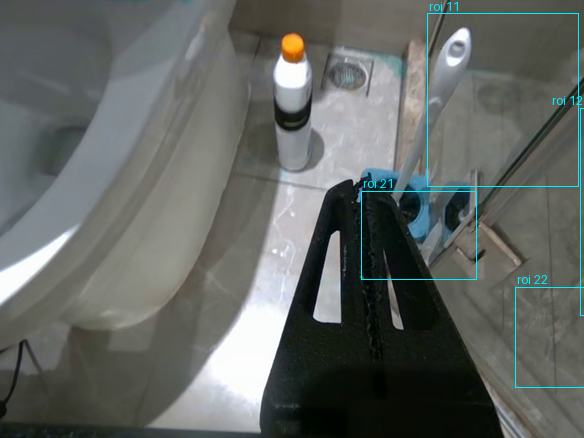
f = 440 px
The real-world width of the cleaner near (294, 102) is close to 5.7cm.
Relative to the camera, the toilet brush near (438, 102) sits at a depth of 42.7cm.
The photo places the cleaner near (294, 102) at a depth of 65.5cm.
